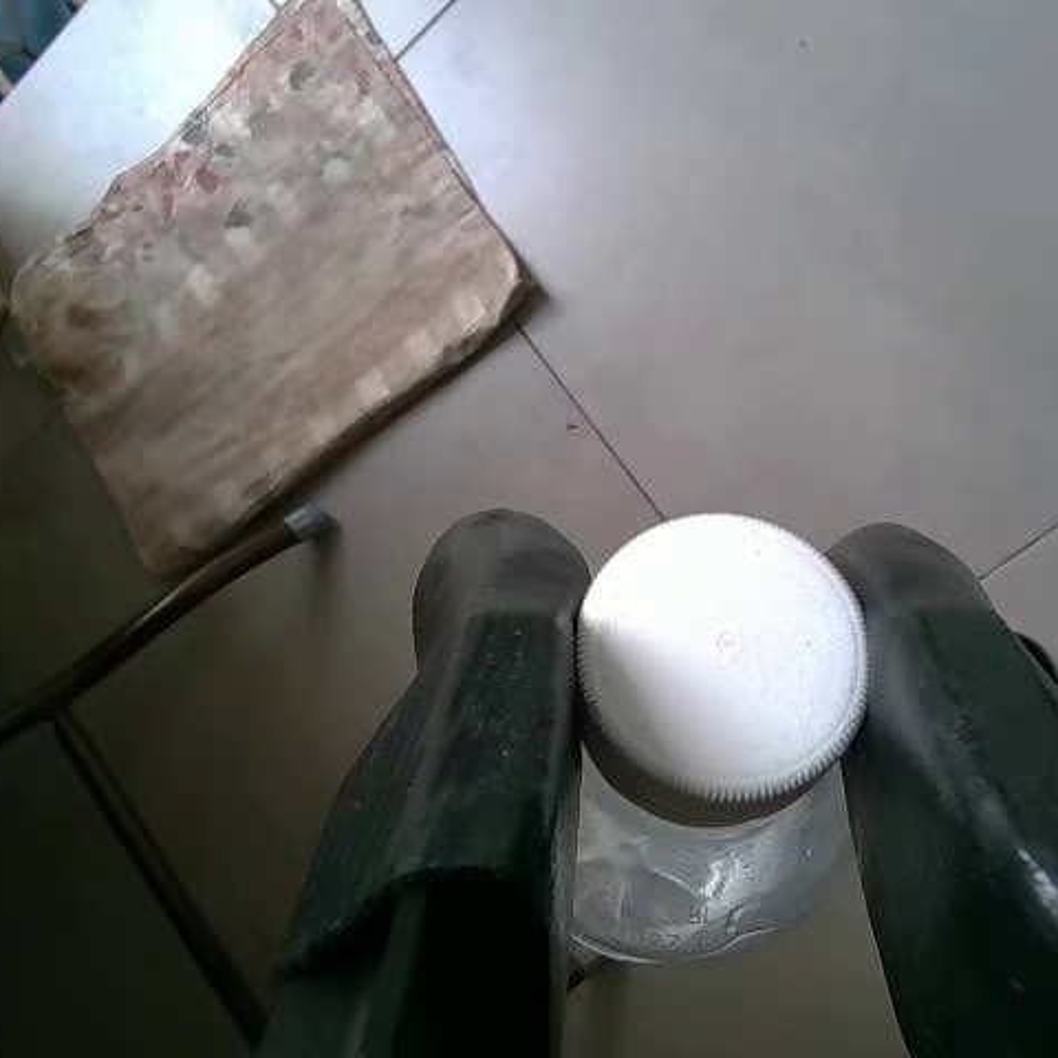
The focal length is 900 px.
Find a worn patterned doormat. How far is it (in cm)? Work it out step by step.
Position in the image: (263, 307)
Opposite edges: (153, 155), (362, 430)
Apparent span = √((362 - 153)² + (430 - 155)²) = 345 px
True span ≈ 29.5 cm
Depth = focal length × true span / apparent span = 900 × 29.5 / 345 = 77.0 cm
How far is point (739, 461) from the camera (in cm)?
66.6
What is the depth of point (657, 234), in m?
0.660
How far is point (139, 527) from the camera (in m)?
0.771
